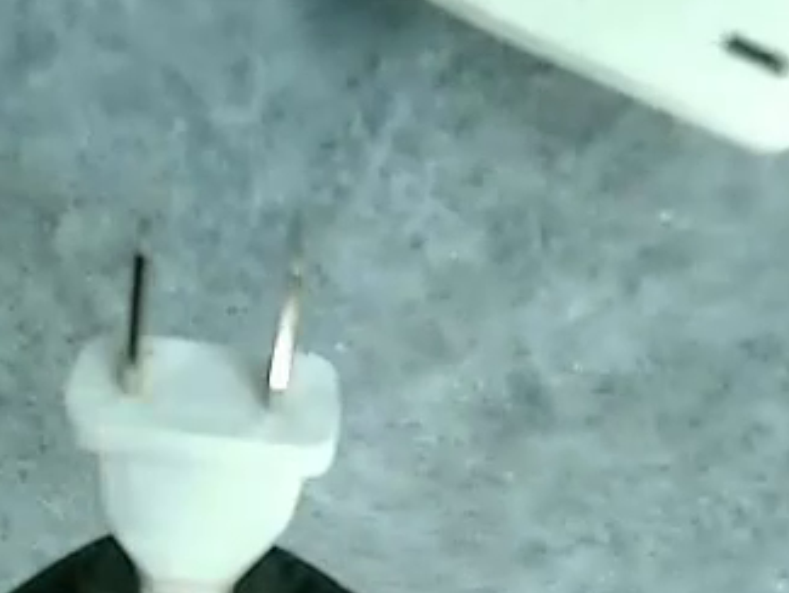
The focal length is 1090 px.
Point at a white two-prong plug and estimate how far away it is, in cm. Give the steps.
Position in the image: (207, 443)
Endpoints: (67, 402), (289, 517)
Size in pixels = √((289 - 67)² + (517 - 402)²) = 250 px
Real size ≈ 2.5 cm
Depth = focal length × real size / size in pixels = 1090 × 2.5 / 250 = 10.9 cm
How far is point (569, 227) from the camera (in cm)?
14.4
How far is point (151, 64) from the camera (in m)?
0.14
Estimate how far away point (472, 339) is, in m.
0.16
